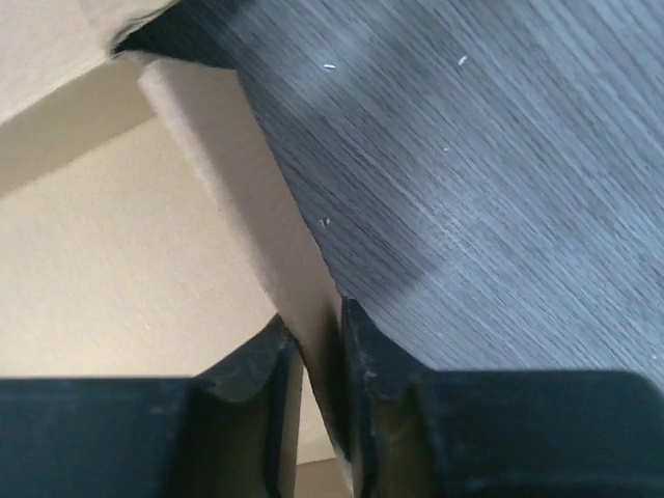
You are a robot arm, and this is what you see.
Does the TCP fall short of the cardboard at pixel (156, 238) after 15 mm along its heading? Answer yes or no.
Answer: Yes
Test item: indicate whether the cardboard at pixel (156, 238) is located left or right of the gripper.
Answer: Left
